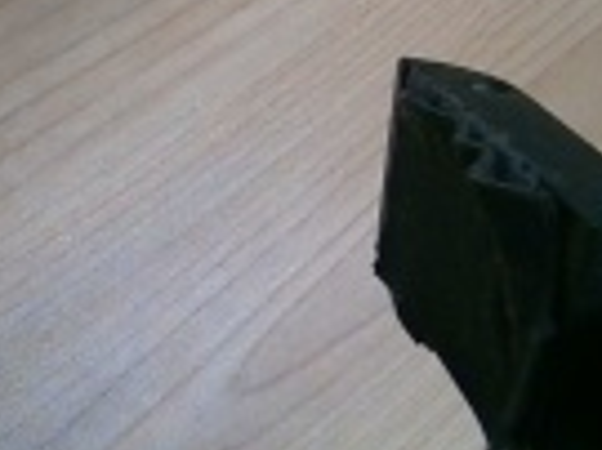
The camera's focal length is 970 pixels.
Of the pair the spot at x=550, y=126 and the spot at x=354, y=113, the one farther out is the spot at x=354, y=113.
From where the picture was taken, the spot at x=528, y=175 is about 8.6 centimeters away.
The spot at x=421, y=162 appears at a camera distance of 10.0 centimeters.
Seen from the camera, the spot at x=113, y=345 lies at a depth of 14.5 centimeters.
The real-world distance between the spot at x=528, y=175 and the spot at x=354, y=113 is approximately 9.0 centimeters.
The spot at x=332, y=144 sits 17.1 centimeters from the camera.
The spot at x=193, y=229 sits 15.3 centimeters from the camera.
